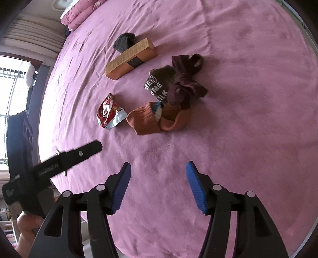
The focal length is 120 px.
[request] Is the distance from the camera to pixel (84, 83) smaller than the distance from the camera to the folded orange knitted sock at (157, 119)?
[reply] No.
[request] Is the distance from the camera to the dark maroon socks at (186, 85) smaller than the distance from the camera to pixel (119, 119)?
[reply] Yes.
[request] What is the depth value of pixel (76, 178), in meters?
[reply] 0.344 m.
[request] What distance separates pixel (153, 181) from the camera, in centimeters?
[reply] 20.3 cm.
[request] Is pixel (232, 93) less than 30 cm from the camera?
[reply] Yes.
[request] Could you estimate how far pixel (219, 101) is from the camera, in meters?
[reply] 0.162 m.
